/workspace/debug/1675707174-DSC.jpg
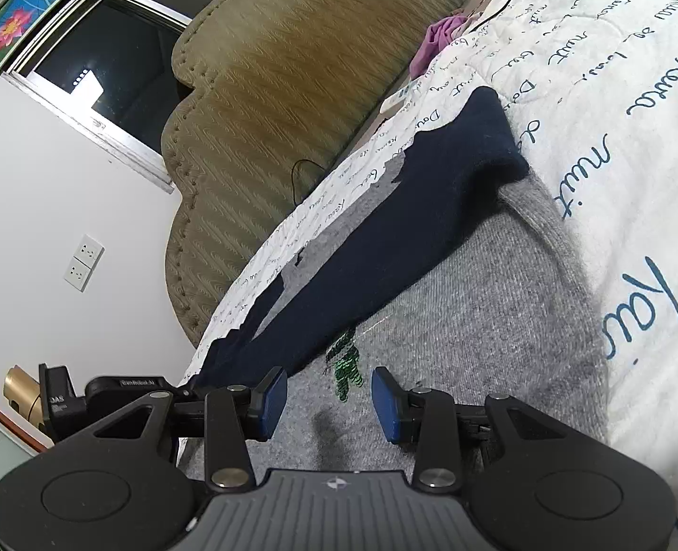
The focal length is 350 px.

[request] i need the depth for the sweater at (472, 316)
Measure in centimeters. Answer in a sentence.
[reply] The depth at the sweater at (472, 316) is 13.0 cm.
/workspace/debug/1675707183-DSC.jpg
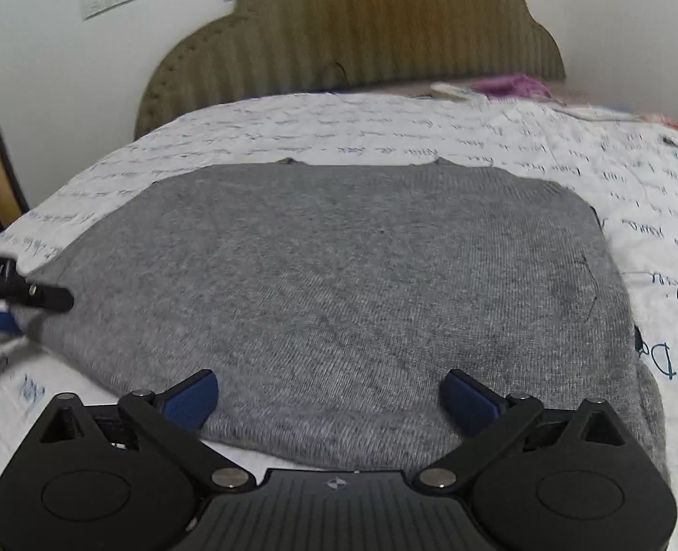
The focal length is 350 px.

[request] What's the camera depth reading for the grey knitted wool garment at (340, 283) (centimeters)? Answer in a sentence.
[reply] In this image, the depth of the grey knitted wool garment at (340, 283) is roughly 18.2 cm.
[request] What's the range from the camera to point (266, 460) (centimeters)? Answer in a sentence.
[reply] Measured from the camera, point (266, 460) is 11.6 cm away.
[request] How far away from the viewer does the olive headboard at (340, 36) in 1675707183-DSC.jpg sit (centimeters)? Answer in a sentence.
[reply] The olive headboard at (340, 36) in 1675707183-DSC.jpg is at a depth of 99.1 cm.
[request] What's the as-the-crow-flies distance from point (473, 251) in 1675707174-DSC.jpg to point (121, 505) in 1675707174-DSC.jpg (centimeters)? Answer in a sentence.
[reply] Measured in 3D, the distance from point (473, 251) in 1675707174-DSC.jpg to point (121, 505) in 1675707174-DSC.jpg is 15.5 cm.
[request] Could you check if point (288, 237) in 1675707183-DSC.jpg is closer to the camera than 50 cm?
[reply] yes
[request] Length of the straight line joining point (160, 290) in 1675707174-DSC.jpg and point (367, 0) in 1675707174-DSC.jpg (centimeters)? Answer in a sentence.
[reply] The direct distance between point (160, 290) in 1675707174-DSC.jpg and point (367, 0) in 1675707174-DSC.jpg works out to 141.9 cm.
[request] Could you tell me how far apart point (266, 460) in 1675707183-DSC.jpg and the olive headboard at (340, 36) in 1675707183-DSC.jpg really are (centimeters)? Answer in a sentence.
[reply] The distance separating point (266, 460) in 1675707183-DSC.jpg and the olive headboard at (340, 36) in 1675707183-DSC.jpg is roughly 123.6 cm.
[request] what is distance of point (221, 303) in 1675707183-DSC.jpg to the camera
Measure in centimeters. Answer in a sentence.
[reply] Along the camera's viewing axis, point (221, 303) in 1675707183-DSC.jpg is 17.6 cm out.
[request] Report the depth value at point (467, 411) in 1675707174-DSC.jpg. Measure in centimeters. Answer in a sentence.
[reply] The estimated depth of point (467, 411) in 1675707174-DSC.jpg from the camera is 8.5 cm.
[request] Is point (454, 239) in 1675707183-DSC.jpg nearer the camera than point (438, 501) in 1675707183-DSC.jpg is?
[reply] no
